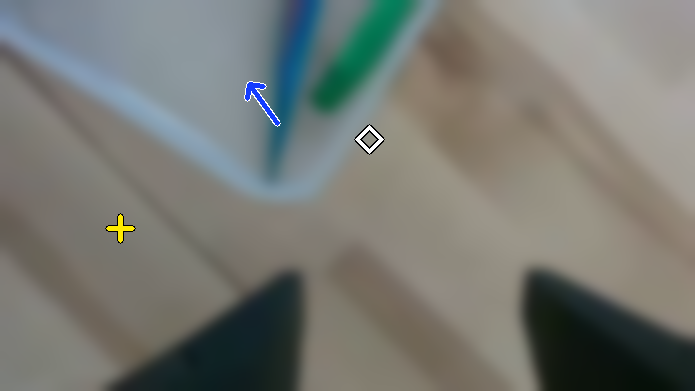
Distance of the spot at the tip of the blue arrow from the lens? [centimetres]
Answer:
20.8
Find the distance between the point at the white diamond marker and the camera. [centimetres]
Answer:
21.2
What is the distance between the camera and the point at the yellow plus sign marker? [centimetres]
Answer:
19.9
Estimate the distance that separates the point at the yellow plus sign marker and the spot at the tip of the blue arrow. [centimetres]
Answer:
6.8
